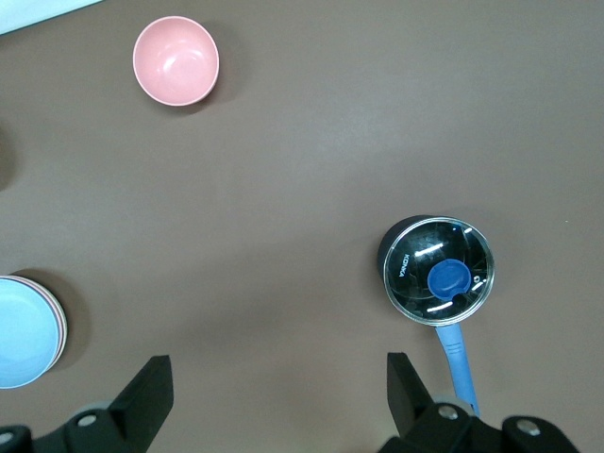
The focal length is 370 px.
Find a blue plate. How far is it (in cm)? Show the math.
Pixel: (22, 331)
Opposite edges: (29, 288), (29, 382)
Apparent size = 382 − 288 = 94 px
True size ≈ 16.8 cm
Depth = focal length × true size / apparent size = 370 × 16.8 / 94 = 66.1 cm
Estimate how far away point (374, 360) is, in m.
0.67
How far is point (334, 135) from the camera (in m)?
0.62
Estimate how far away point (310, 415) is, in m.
0.68
